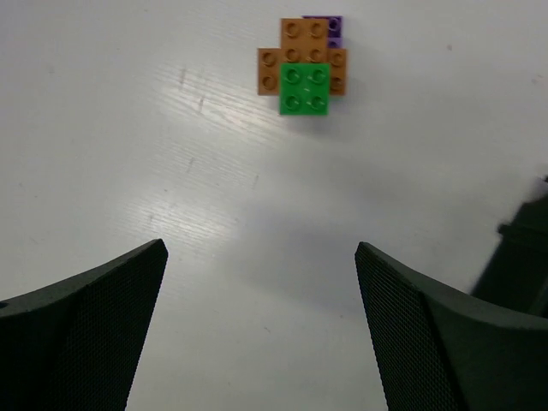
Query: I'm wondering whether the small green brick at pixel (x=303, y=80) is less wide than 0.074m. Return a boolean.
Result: True
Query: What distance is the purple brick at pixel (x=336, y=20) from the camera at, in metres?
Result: 0.256m.
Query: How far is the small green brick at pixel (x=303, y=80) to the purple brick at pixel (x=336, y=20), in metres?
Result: 0.084m.
